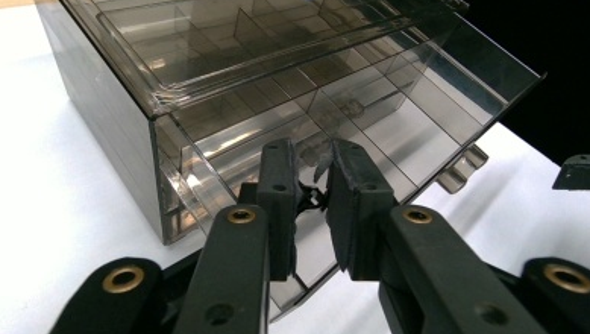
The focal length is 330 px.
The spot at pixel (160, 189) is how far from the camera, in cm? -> Estimated at 13.4 centimetres.
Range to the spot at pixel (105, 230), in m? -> The camera is 0.178 metres from the spot at pixel (105, 230).
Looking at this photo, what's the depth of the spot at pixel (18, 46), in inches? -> Its depth is about 9.3 inches.
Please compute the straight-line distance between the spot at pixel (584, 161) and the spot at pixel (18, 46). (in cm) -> About 38.6 centimetres.
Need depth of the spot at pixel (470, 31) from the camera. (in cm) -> Looks like 22.4 centimetres.
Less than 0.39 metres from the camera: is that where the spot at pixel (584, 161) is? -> yes
